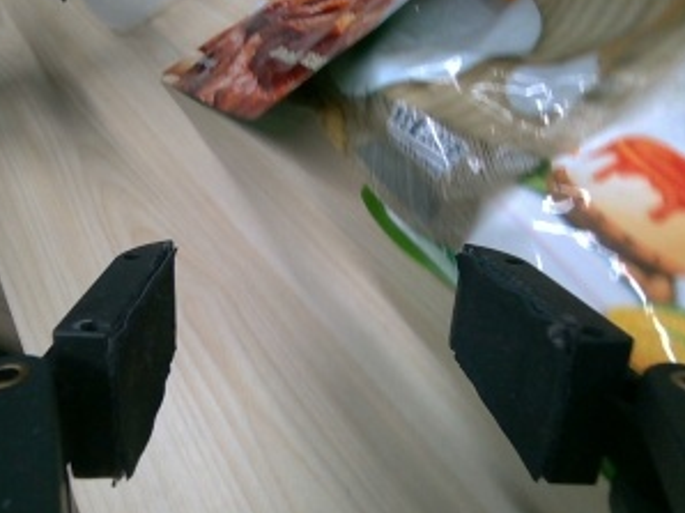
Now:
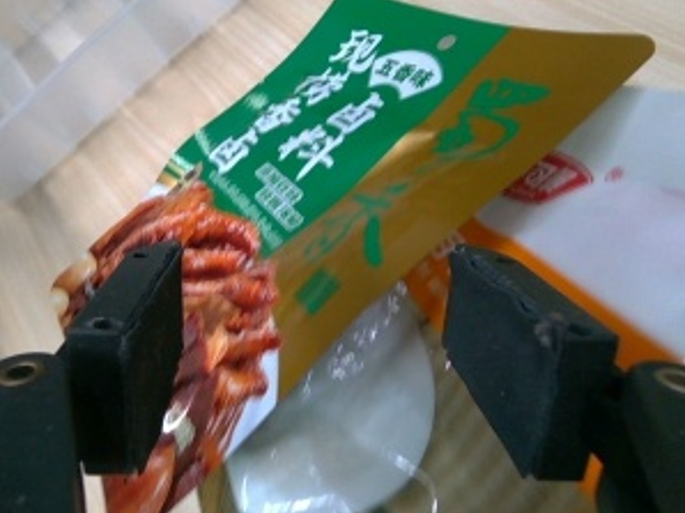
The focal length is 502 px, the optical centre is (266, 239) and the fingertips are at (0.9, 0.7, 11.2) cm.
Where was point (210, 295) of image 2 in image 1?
[326, 19]
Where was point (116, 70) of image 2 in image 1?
out of view
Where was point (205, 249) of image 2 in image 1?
[320, 2]
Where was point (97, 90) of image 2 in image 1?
out of view
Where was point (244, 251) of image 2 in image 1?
out of view
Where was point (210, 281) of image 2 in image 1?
[326, 14]
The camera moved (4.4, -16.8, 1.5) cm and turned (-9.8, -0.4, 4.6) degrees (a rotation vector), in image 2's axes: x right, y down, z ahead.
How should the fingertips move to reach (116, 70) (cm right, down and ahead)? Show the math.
Match in image 1: out of view, so can't triangulate
Estimated depth: about 27.0 cm
Right of the camera = (x - centre x) * depth / focal length = (116 - 266) * 27.0 / 502 = -8.1 cm
Down from the camera = (y - centre y) * depth / focal length = (70 - 239) * 27.0 / 502 = -9.1 cm
Offset = (right, down, depth) - fingertips = (-8.1, -9.1, 27.0) - (0.9, 0.7, 11.2) = (-9.0, -9.8, 15.8) cm
Would the fingertips close on that exact spot? no
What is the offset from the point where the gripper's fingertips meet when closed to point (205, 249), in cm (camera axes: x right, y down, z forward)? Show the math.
Match in image 1: (320, 2)
Lens distortion: small
Corrected for the turn = (320, 2) rotated by (9.8, 0.4, -4.6) degrees = (305, -118)
Parallax in y = -118 - 249 = -367 px
Pixels from centre = -118 - 239 = -357 px
Depth = (focal length * move down - pixels from centre * move ahead) / parallax = (502 * (-16.8) - (-357) * 1.5) / (-367) = (-8433.6 - (-535.5)) / (-367) = -7898.1 / (-367) = 21.5 cm
Right of the camera = (x - centre x) * depth / focal length = (205 - 266) * 21.5 / 502 = -2.6 cm
Down from the camera = (y - centre y) * depth / focal length = (249 - 239) * 21.5 / 502 = 0.4 cm
Offset = (right, down, depth) - fingertips = (-2.6, 0.4, 21.5) - (0.9, 0.7, 11.2) = (-3.5, -0.3, 10.3) cm
Would the fingertips close on that exact spot? no
